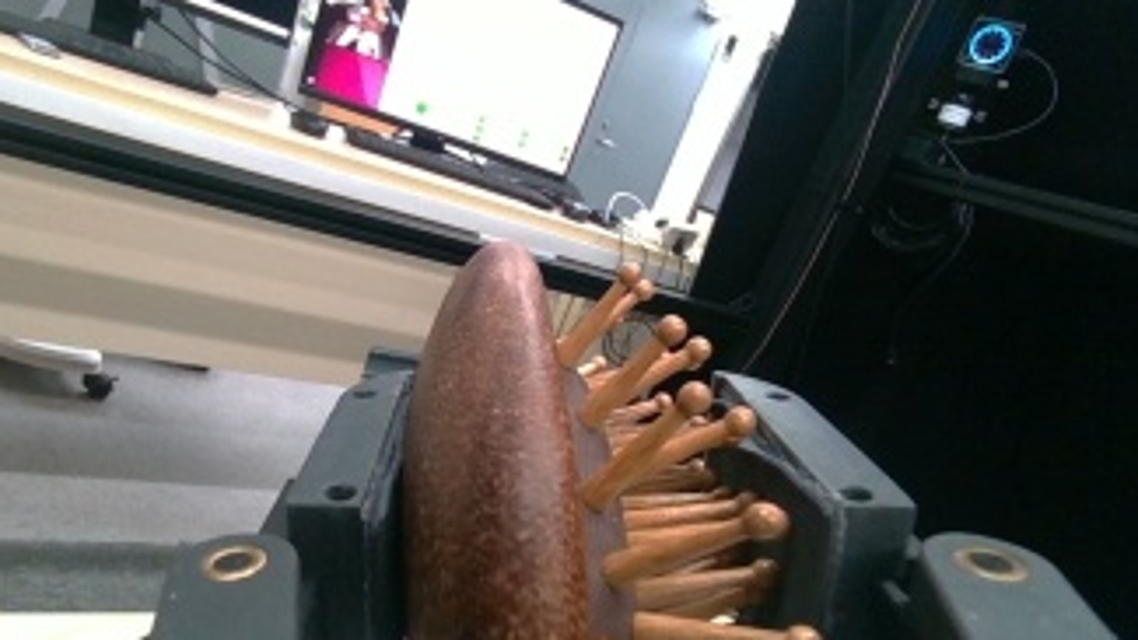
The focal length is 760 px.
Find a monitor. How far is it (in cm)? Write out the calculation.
Location: (463, 54)
Endpoints: (319, 20), (593, 94)
Size in the image = √((593 − 319)² + (94 − 20)²) = 284 px
Actual size ≈ 59.2 cm
Distance = focal length × actual size / size in the image = 760 × 59.2 / 284 = 158.4 cm
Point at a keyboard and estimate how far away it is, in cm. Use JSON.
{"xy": [173, 75], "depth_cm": 128.1}
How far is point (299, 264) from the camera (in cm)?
128.4
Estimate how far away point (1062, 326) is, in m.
1.085
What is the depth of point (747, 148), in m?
1.216
